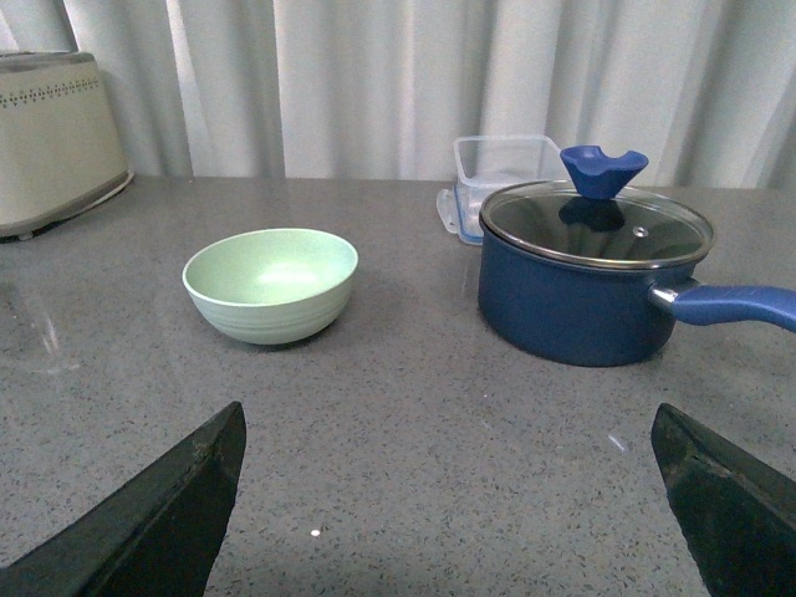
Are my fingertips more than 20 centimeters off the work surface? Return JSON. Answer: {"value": false}
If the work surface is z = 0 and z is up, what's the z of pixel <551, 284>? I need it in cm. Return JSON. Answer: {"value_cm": 7}
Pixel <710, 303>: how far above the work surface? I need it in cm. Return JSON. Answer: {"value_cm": 8}
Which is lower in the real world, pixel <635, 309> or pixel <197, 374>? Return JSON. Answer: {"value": "pixel <197, 374>"}
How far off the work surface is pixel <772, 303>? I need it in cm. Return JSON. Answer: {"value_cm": 9}
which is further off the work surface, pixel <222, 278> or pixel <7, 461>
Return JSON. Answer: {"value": "pixel <222, 278>"}
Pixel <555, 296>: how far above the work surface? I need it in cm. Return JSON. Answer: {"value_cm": 6}
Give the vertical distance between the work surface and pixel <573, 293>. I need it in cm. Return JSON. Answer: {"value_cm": 6}
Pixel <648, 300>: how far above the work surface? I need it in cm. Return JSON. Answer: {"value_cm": 6}
